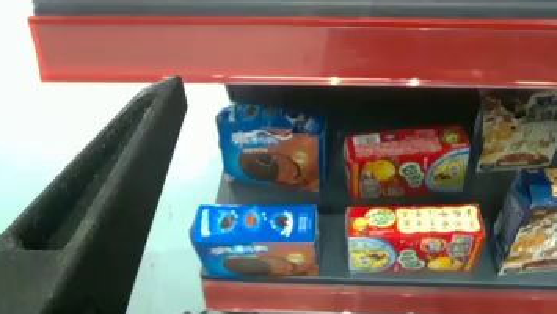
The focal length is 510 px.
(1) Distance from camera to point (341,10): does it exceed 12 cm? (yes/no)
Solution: Yes
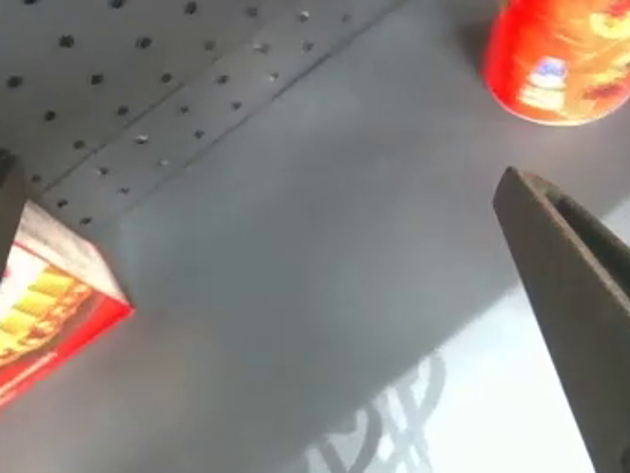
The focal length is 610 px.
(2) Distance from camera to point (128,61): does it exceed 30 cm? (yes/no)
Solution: No
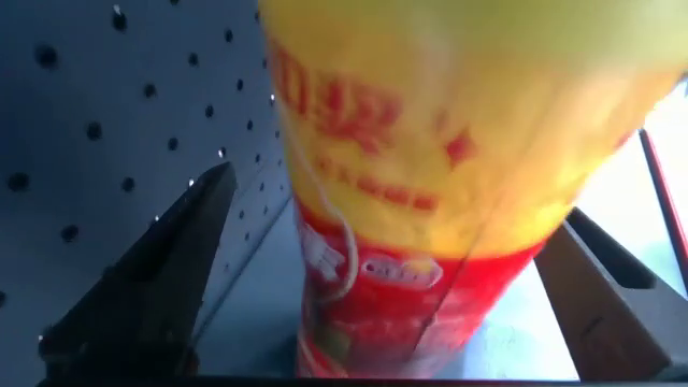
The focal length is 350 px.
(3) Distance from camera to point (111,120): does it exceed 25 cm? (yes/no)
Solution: No
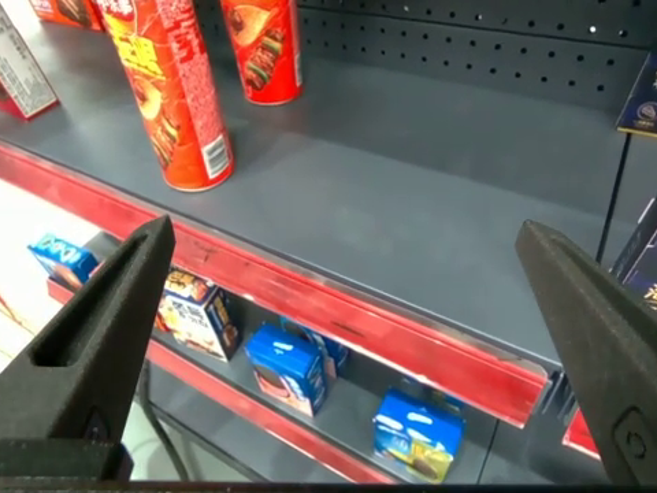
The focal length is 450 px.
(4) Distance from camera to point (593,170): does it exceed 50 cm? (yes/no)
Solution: No
